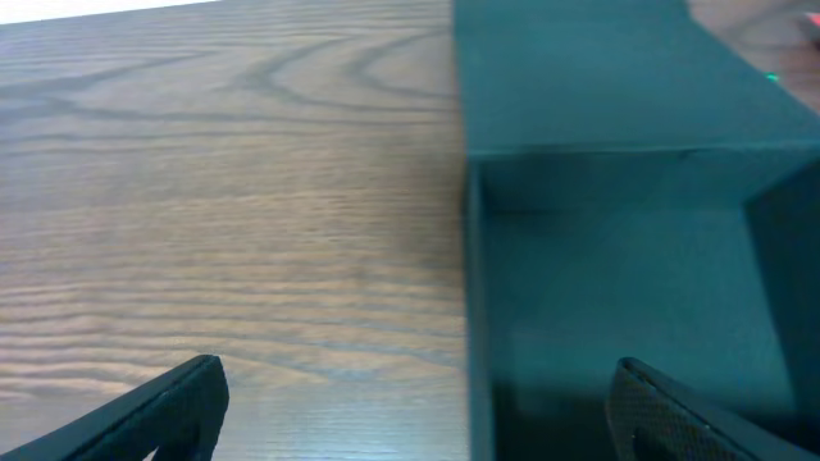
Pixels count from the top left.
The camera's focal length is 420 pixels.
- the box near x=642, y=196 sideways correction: 15.6 centimeters right
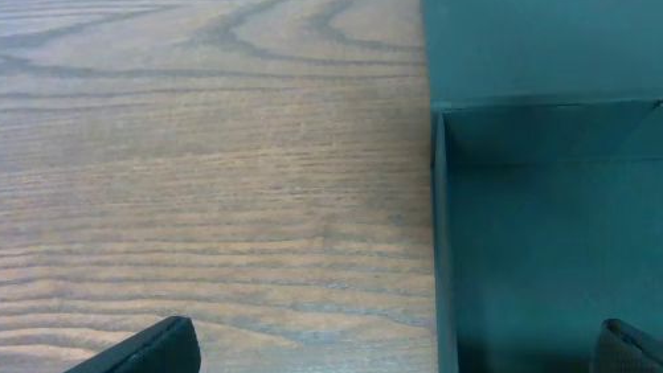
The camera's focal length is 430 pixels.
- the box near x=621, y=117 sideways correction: 13.4 centimeters right
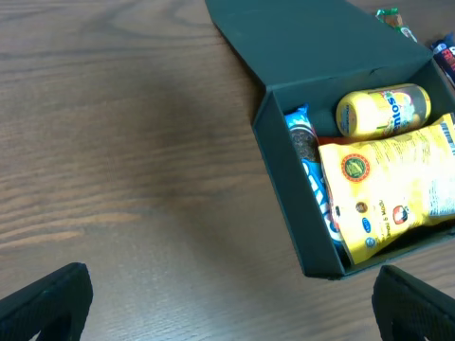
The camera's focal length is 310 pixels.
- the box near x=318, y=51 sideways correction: 9.9 centimeters right
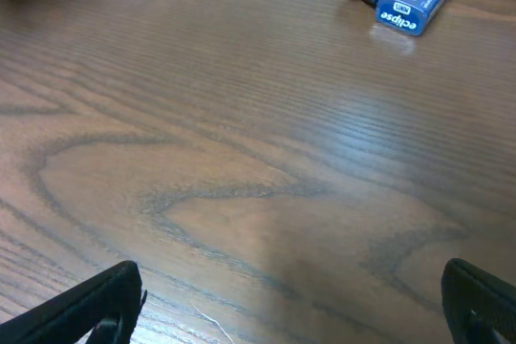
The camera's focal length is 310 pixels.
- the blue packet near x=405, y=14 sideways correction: 8.9 centimeters right
